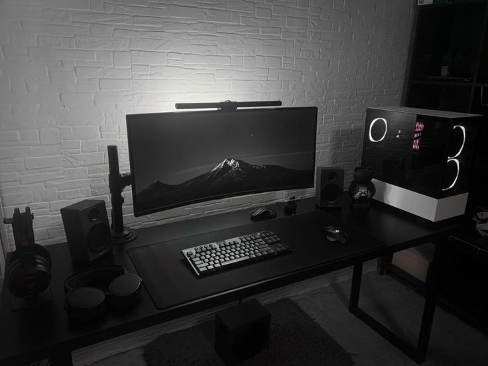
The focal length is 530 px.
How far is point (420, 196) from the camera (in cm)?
224.0
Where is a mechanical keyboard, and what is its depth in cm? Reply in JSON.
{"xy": [234, 251], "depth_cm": 186.7}
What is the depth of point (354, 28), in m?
2.610
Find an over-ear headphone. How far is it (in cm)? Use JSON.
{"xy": [27, 259], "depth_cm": 157.5}
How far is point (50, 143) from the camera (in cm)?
200.6
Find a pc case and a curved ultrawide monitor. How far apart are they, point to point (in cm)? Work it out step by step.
Pc case: at (421, 158), depth: about 224.8 cm
Curved ultrawide monitor: at (219, 154), depth: about 206.1 cm
Offset across the image: about 85.4 cm
Depth offset = 224.8 - 206.1 = 18.7 cm
Total distance = sqrt(offset across the image^2 + depth offset^2) = sqrt(85.4^2 + 18.7^2) = 87.4 cm
